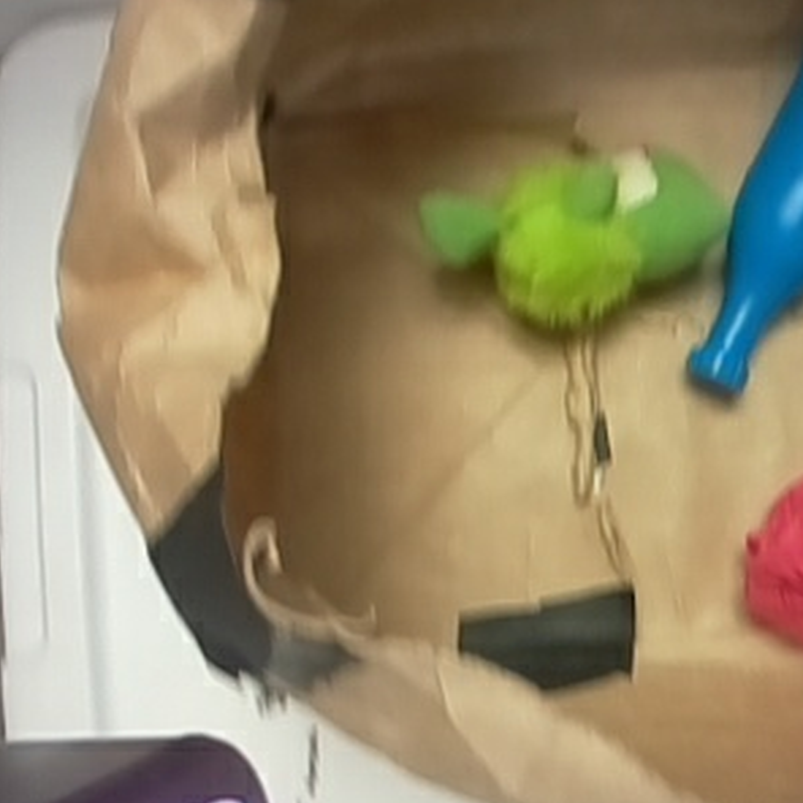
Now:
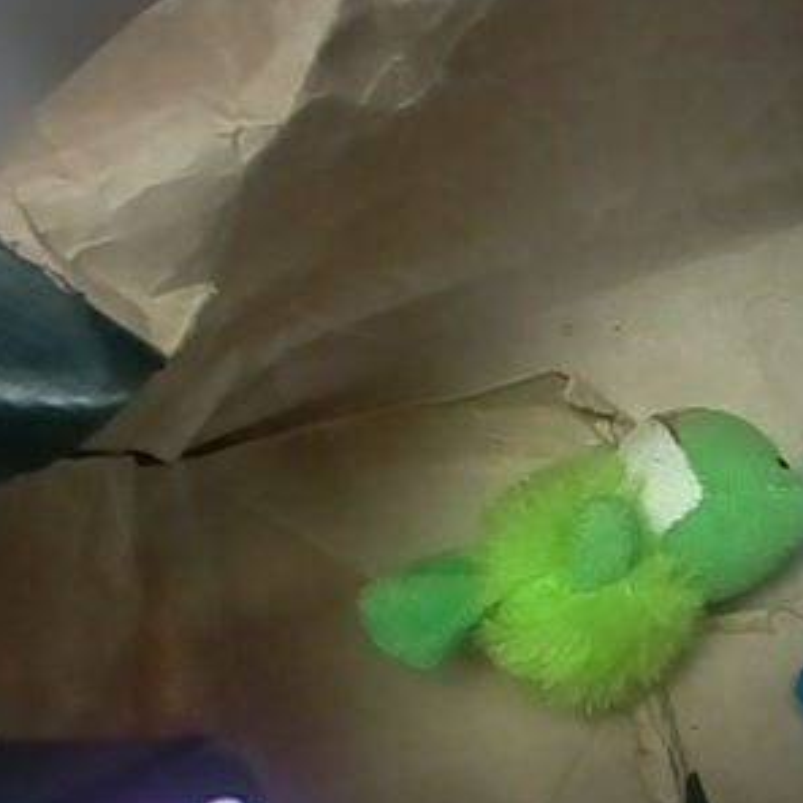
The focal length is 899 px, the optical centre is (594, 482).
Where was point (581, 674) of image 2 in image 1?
[558, 277]
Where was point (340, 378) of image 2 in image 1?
[411, 92]
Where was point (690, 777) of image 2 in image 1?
[600, 415]
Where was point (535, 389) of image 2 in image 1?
[553, 125]
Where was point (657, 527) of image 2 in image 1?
[625, 200]
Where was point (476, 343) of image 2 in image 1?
[513, 92]
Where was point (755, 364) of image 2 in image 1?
[701, 153]
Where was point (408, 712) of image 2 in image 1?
[407, 334]
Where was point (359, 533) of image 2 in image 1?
[399, 203]
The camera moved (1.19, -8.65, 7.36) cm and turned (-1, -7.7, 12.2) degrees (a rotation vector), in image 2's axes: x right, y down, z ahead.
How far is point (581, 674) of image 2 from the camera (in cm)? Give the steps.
Match in image 1: (558, 277)
Lens distortion: small
Corrected for the turn = (558, 277) rotated by (1, 7.7, -12.2) degrees = (634, 260)
Parallax in y = 260 − 674 = -414 px
Pixels from centre = 260 − 482 = -222 px
Depth = (focal length × move down − pixels from centre × move ahead) ÷ parallax = (899 × (-8.65) − (-222) × 7.36) ÷ (-414) = (-7776.35 − (-1633.92)) ÷ (-414) = -6142.43 ÷ (-414) = 14.8 cm
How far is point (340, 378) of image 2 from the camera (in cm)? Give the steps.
Match in image 1: (411, 92)
Lens distortion: small
Corrected for the turn = (411, 92) rotated by (1, 7.7, -12.2) degrees = (454, 117)
Parallax in y = 117 − 378 = -261 px
Pixels from centre = 117 − 482 = -365 px
Depth = (focal length × move down − pixels from centre × move ahead) ÷ parallax = (899 × (-8.65) − (-365) × 7.36) ÷ (-261) = (-7776.35 − (-2686.4)) ÷ (-261) = -5089.95 ÷ (-261) = 19.5 cm
